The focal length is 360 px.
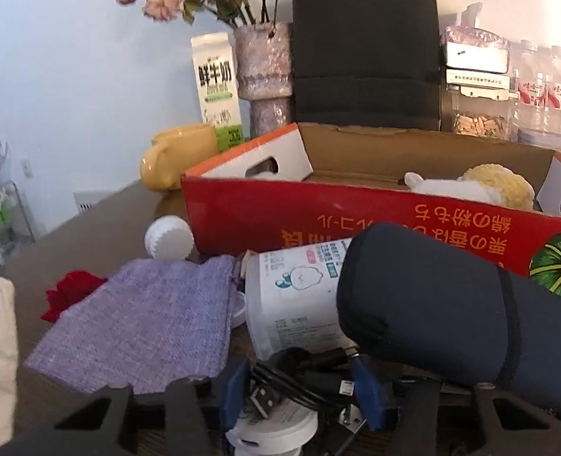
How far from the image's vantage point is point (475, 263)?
5.63 inches

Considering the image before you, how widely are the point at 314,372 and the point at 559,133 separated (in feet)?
2.08

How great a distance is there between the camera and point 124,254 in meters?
0.34

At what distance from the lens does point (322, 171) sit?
1.542ft

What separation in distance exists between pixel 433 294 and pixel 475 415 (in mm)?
61

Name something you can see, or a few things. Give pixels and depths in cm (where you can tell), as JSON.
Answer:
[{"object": "box", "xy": [378, 202], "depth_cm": 21.3}, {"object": "white charger", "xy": [272, 428], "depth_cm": 12.6}, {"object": "bottle", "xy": [296, 301], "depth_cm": 17.2}, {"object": "black cable", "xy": [296, 377]}]

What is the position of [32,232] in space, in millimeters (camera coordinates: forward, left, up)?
(1548, 1275, 23)

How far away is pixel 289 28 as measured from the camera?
59.6 centimetres

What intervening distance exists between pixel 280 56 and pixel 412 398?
646 mm

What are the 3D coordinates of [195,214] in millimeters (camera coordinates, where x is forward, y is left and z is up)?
(290, 69, 12)

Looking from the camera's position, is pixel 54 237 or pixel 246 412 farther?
pixel 54 237

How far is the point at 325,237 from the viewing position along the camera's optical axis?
0.24 m

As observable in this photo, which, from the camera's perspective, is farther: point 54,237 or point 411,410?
point 54,237

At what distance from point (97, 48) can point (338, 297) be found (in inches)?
45.03

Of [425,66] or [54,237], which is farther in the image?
[425,66]

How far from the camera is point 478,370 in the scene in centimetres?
10.8

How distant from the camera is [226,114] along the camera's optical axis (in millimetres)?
649

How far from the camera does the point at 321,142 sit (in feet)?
1.49
